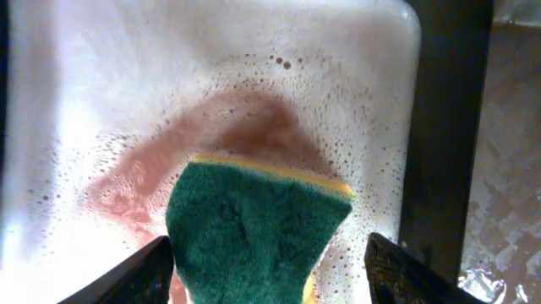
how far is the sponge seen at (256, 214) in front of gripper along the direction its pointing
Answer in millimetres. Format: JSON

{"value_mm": 9}

